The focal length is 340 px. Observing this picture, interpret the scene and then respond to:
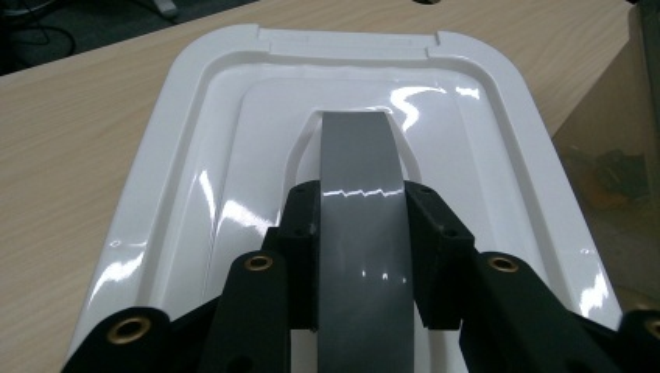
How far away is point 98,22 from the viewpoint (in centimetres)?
139.0

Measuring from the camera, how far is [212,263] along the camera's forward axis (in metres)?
0.10

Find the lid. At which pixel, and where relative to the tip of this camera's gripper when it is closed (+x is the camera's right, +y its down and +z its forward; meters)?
[193, 156], offset (-0.064, -0.019, 0.022)

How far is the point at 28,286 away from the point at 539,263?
0.946 ft

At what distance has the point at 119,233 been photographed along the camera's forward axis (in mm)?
100

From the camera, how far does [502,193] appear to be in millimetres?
132

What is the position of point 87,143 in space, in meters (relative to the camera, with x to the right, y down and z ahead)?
(-0.199, -0.035, 0.276)

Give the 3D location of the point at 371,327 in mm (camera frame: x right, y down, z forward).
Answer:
(10, 32, 75)

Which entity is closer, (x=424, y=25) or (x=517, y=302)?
(x=517, y=302)

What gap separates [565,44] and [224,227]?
484 millimetres

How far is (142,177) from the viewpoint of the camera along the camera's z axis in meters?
0.12

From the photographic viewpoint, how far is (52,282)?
218 millimetres

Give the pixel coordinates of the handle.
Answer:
[357,146]

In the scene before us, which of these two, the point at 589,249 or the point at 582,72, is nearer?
the point at 589,249

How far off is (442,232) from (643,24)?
0.750 feet

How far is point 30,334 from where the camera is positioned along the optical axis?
0.661 ft

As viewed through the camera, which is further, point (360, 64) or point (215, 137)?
point (360, 64)

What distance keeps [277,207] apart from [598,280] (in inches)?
4.34

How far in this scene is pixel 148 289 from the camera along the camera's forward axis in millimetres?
95
